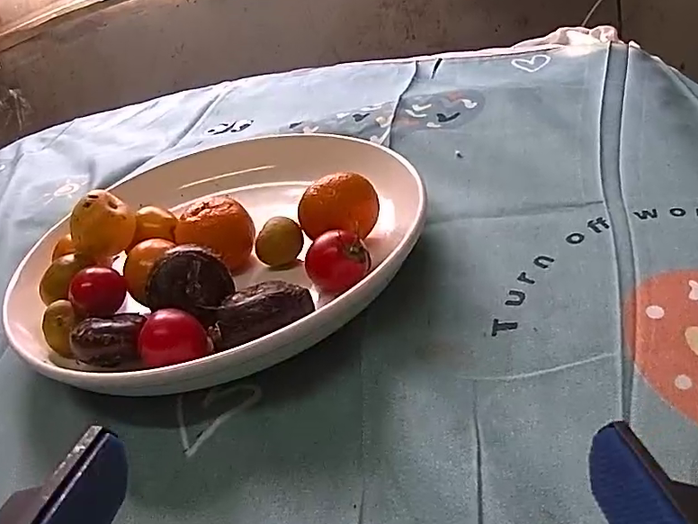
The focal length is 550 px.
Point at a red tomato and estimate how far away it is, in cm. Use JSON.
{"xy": [172, 336], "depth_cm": 22.8}
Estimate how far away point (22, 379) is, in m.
0.264
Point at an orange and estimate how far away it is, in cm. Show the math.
Location: (336, 202)
Opposite edges: (298, 207), (378, 204)
Apparent size = sqrt((378 - 298)^2 + (207 - 204)^2) = 80 px
True size: about 4.2 cm
Distance from the camera = focal length * true size / apparent size = 550 * 4.2 / 80 = 28.9 cm
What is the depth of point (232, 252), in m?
0.295
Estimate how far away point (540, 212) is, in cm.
29.8
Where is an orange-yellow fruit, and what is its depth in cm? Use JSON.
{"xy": [142, 258], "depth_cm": 27.0}
